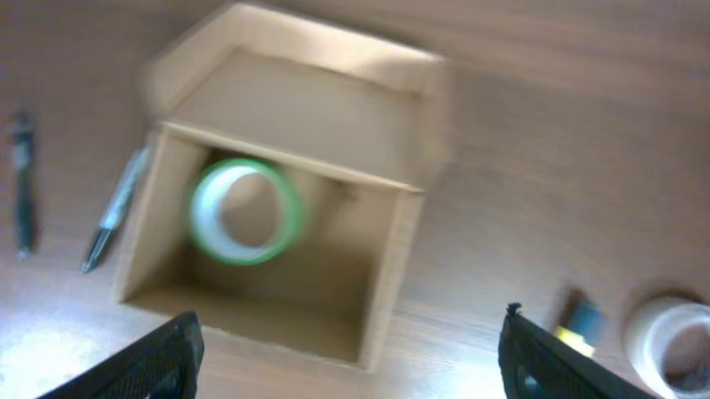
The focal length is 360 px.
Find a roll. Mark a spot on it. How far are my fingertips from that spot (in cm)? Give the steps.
Where the fingertips would meet: at (350, 330), depth ≈ 9.5 cm
Roll: at (233, 251), depth ≈ 33.5 cm
Forward = object depth − fingertip depth = 33.5 − 9.5 = 24.0 cm
Right of the fingertips ≈ -11.0 cm
Down from the fingertips ≈ 1.4 cm
Distance = √(forward² + right² + down²) = √(24.0² + (-11.0)² + 1.4²) = 26.4 cm
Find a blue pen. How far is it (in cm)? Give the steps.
Location: (23, 126)
Edges: (22, 111), (22, 258)
Apparent size = 258 − 111 = 147 px
Physical size ≈ 15.0 cm
Depth = focal length × physical size / apparent size = 360 × 15.0 / 147 = 36.7 cm
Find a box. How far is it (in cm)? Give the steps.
Location: (286, 90)
Edges: (235, 337), (323, 23)
Apparent size = √((323 − 235)² + (337 − 23)²) = 326 px
Physical size ≈ 27.3 cm
Depth = focal length × physical size / apparent size = 360 × 27.3 / 326 = 30.1 cm
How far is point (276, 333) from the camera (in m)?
0.285
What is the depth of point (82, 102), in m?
0.361
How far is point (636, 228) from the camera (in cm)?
35.7
